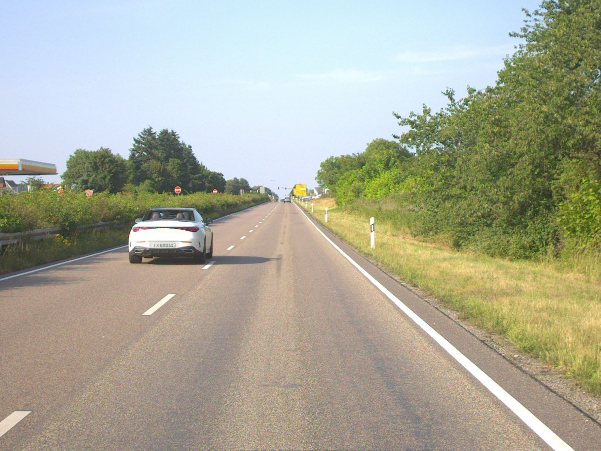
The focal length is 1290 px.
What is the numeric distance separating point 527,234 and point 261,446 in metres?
36.0

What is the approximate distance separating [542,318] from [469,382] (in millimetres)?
5873

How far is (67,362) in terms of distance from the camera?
1231 cm

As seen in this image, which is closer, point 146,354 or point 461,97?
point 146,354

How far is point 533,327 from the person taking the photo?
15.2 metres

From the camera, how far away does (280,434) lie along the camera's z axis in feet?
27.8

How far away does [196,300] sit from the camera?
19690 millimetres

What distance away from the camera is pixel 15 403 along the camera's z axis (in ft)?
32.0

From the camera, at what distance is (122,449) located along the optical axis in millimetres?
8001

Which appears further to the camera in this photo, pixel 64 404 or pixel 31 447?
pixel 64 404

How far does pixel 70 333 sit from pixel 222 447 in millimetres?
7032

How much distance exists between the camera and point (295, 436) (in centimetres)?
836

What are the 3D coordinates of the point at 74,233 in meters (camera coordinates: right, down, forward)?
(-6.66, 0.25, 37.84)

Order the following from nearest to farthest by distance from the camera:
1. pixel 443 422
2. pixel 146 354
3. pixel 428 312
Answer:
pixel 443 422, pixel 146 354, pixel 428 312

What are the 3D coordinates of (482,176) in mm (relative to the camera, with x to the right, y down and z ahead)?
(6345, -1693, 44772)

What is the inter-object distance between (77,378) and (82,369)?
59cm

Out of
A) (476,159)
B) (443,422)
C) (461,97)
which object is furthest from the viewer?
(461,97)

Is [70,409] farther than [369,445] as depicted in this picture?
Yes

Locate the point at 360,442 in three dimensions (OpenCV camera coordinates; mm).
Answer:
(384, 1381, 8247)

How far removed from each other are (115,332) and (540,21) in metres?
34.6

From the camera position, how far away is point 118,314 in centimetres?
1737

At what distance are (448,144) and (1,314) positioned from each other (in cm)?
3309

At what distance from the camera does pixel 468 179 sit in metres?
44.4
